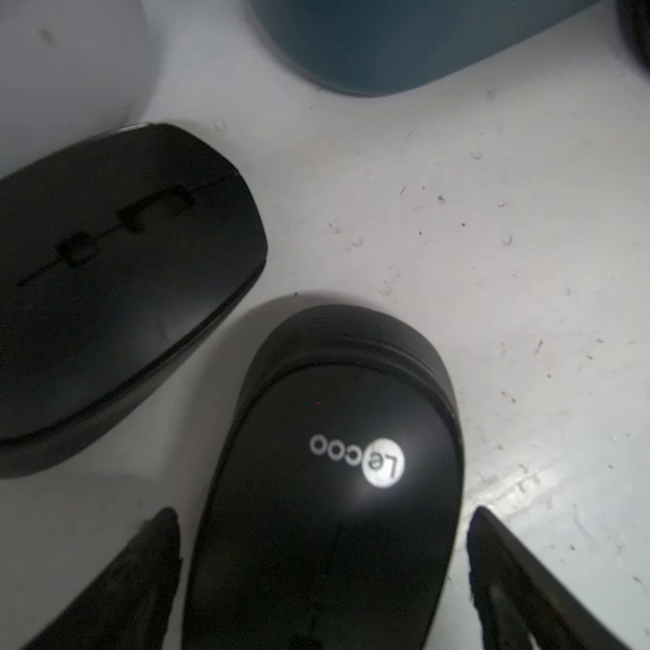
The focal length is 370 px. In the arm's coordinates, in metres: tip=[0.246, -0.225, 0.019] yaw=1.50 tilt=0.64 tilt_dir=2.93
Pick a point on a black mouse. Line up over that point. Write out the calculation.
Black mouse: pixel (339, 478)
Going straight down, the gripper lands at: (321, 524)
Offset right in the image ≈ 0.002 m
Offset up in the image ≈ 0.016 m
Image right, in the arm's axes = (cos(yaw), sin(yaw)) = (cos(1.50), sin(1.50)) = (0.071, 0.997)
Image up, in the arm's axes = (-sin(yaw), cos(yaw)) = (-0.997, 0.071)
Move = offset right × image right + offset up × image up = 0.002 × (0.071, 0.997) + 0.016 × (-0.997, 0.071) = (-0.016, 0.003) m
Goal = tip + move = (0.246, -0.225) + (-0.016, 0.003) = (0.230, -0.222) m
Length of the move = √((-0.016)² + 0.003²) = 0.016 m
Lined up before the move (within 0.02 m)? 0.016 < 0.02, so yes
